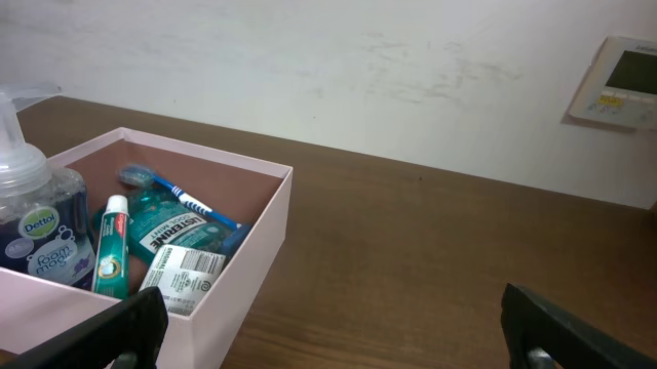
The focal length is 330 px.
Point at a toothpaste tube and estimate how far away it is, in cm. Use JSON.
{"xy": [110, 276], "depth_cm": 26.3}
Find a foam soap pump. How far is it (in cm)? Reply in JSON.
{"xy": [46, 250], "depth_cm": 23.6}
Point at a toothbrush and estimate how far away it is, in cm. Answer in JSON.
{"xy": [138, 174], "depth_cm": 35.5}
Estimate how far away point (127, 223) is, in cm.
30.2
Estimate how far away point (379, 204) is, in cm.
48.3
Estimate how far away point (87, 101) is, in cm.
64.3
